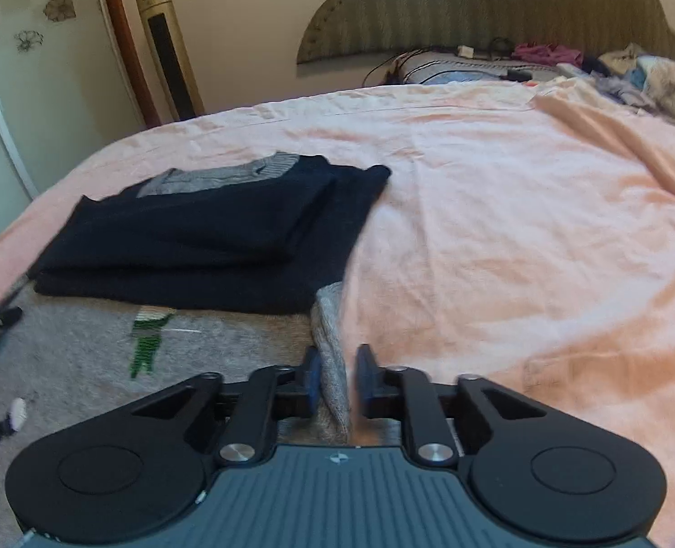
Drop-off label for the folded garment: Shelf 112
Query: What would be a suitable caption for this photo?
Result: A robot gripper faces a partly folded grey and navy garment on a peach-coloured bedsheet.
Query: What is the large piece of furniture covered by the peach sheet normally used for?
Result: It is normally used for sleeping or resting.
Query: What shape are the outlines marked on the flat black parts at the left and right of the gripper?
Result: They are round, looking like circles or ovals.
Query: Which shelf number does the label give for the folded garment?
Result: The label gives shelf 112.
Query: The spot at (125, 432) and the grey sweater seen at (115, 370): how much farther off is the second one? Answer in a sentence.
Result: The grey sweater seen at (115, 370) is farther from the camera than the spot at (125, 432) by 11.4 centimeters.
